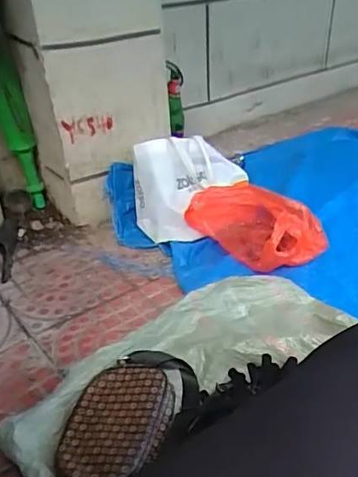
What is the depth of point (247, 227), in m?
1.192
